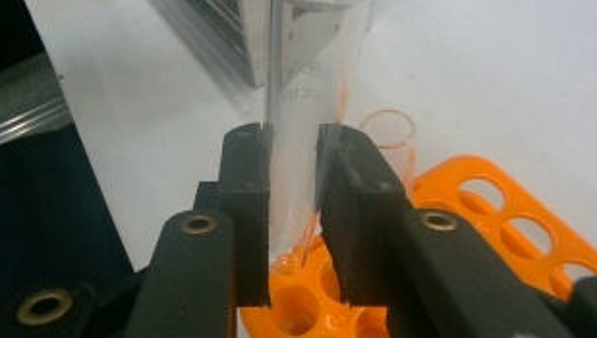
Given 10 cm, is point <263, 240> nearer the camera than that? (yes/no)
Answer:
yes
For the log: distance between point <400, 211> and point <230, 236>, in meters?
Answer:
Roughly 0.032 m in a straight line.
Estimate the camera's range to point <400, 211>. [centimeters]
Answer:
It's about 7.9 cm away.
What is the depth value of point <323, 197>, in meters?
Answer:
Maybe 0.096 m.
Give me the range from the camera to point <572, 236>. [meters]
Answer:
Its depth is about 0.166 m.
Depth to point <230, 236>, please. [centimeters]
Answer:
About 7.0 cm.
